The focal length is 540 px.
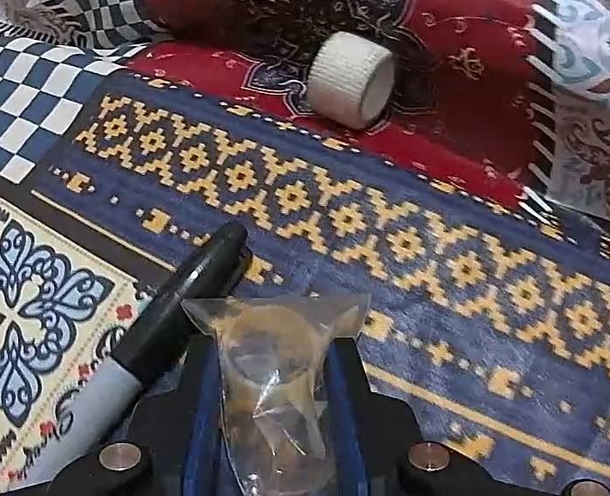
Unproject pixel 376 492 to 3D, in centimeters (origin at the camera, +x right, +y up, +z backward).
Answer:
(1.2, -3.8, -7.8)

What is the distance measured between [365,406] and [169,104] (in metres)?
0.125

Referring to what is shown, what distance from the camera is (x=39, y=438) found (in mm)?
125

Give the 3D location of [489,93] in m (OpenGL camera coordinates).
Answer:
(0.071, 0.057, -0.188)

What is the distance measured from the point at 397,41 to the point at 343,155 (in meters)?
0.070

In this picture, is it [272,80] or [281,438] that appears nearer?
[281,438]

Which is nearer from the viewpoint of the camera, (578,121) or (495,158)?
(578,121)

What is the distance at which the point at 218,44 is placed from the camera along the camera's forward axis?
0.252 m

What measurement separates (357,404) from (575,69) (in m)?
0.140

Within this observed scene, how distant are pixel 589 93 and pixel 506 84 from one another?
3.2 centimetres

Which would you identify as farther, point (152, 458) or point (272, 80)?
point (272, 80)

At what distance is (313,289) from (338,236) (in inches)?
0.67

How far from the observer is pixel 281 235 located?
5.86 inches

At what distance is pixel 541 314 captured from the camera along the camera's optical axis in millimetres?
130

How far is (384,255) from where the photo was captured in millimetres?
143

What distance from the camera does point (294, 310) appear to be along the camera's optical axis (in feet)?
0.419

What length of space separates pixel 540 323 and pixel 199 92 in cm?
13.3

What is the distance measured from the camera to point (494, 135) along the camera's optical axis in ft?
0.655

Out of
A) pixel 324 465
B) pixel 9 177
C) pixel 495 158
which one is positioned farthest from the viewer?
pixel 495 158

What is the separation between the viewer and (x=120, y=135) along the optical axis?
0.571 feet

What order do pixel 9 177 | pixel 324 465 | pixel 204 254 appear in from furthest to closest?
pixel 9 177
pixel 204 254
pixel 324 465

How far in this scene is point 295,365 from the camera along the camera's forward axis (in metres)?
0.121

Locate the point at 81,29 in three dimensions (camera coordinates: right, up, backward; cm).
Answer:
(-14.6, 14.3, -30.9)
